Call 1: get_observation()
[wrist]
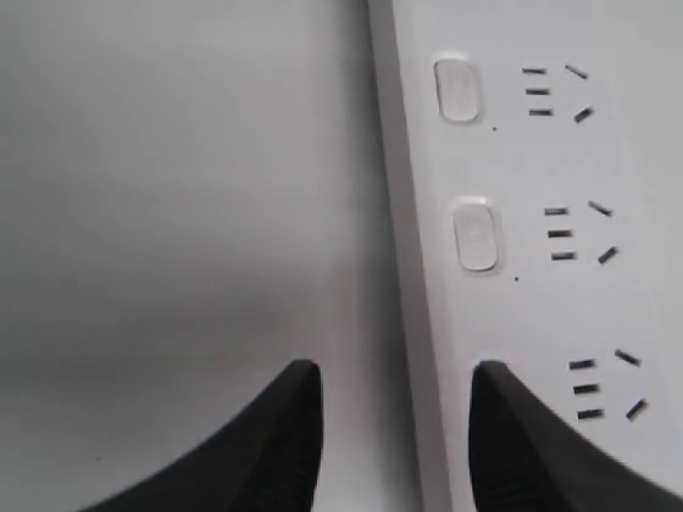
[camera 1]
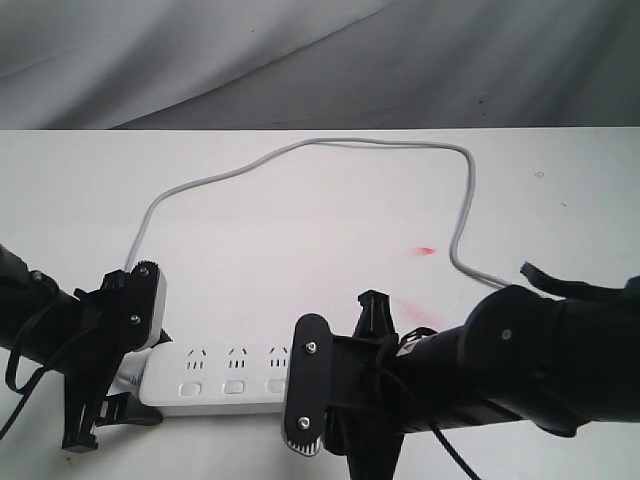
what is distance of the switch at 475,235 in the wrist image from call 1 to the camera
16.0 centimeters
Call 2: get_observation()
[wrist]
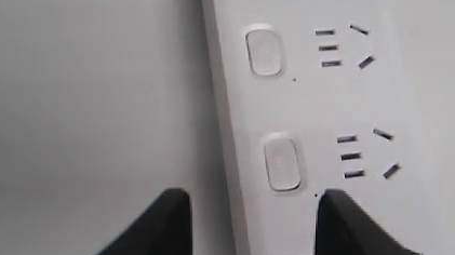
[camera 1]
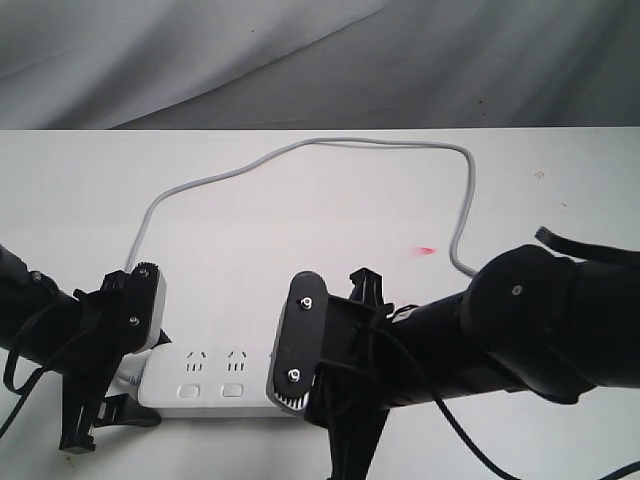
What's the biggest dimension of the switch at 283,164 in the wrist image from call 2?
1.8 centimeters
